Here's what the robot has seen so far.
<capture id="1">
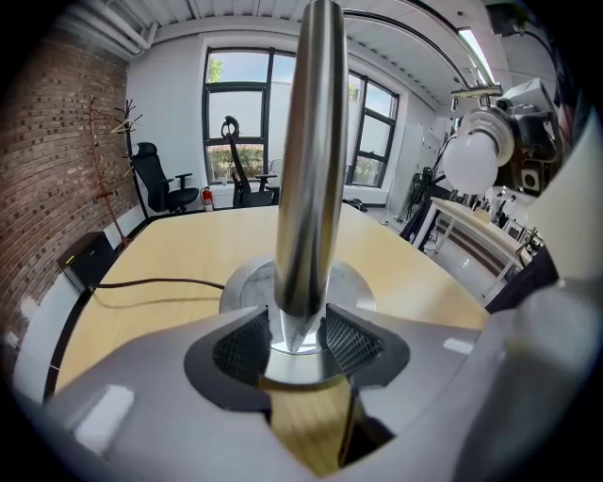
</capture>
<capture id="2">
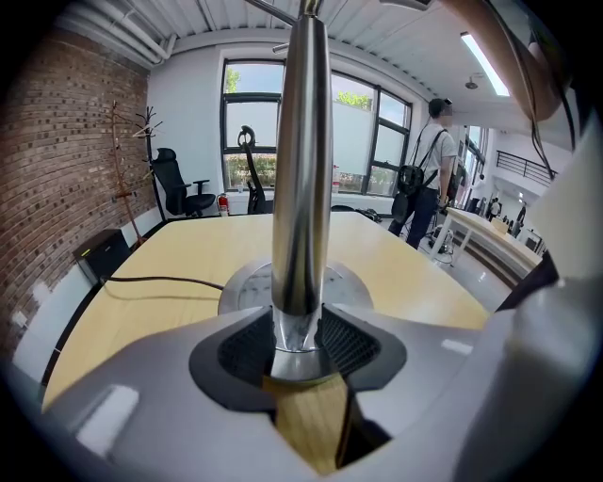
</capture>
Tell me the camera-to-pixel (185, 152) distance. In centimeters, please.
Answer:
around 149.6 cm
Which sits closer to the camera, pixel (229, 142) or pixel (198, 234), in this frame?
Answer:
pixel (198, 234)
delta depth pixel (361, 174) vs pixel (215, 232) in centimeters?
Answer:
around 219.3 cm
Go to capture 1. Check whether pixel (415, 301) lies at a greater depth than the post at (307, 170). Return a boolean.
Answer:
true
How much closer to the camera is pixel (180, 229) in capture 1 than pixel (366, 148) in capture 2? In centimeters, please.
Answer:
198.2 cm
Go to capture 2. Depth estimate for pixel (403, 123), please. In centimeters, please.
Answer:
around 206.9 cm
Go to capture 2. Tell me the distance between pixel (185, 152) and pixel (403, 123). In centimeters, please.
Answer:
around 402.4 cm
